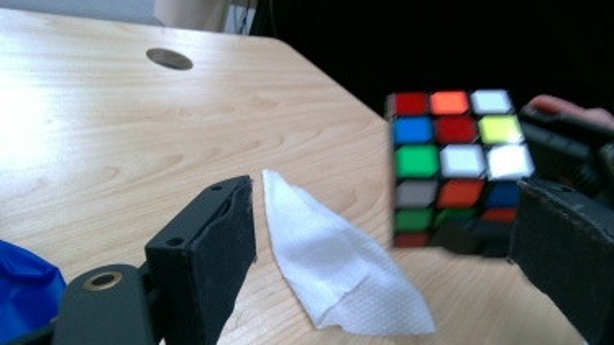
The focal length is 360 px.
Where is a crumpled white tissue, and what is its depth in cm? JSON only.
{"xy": [337, 258], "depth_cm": 28.2}
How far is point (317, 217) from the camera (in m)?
0.309
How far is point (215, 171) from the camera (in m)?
0.299
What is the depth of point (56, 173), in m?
0.231
